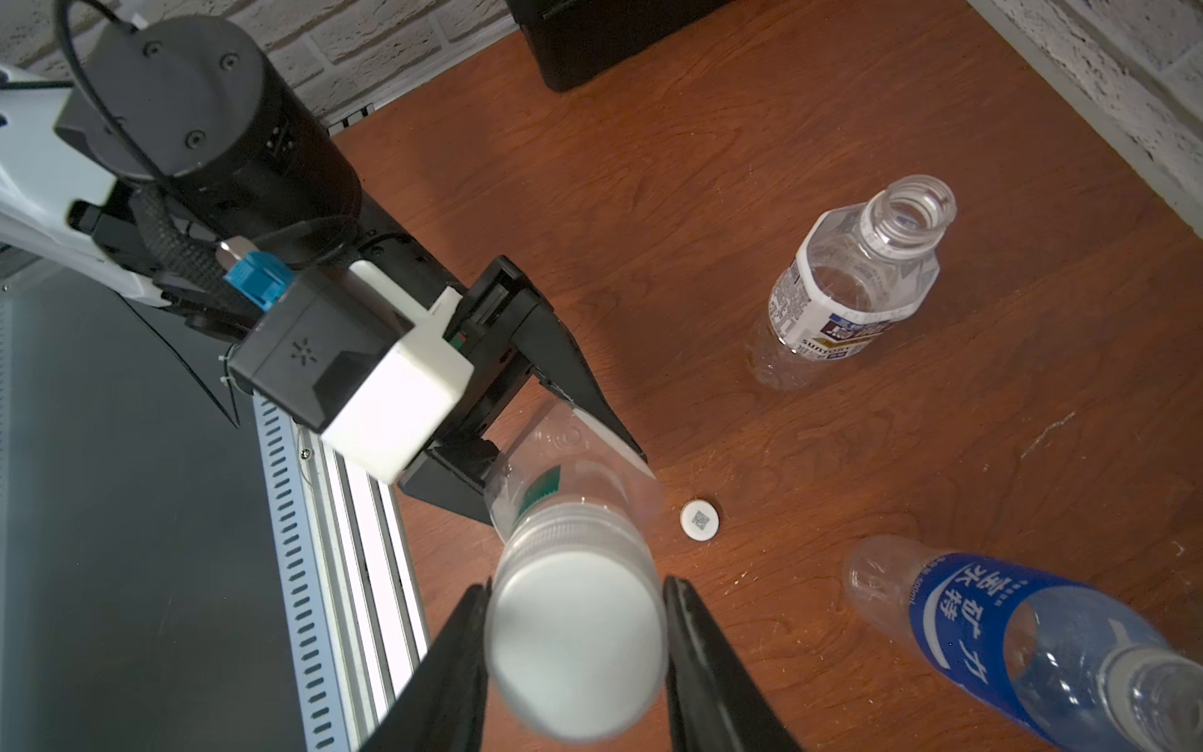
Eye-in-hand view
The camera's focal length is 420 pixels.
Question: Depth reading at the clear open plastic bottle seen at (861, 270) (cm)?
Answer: About 19.8 cm

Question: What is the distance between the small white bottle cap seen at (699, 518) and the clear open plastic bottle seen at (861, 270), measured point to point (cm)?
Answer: About 21.8 cm

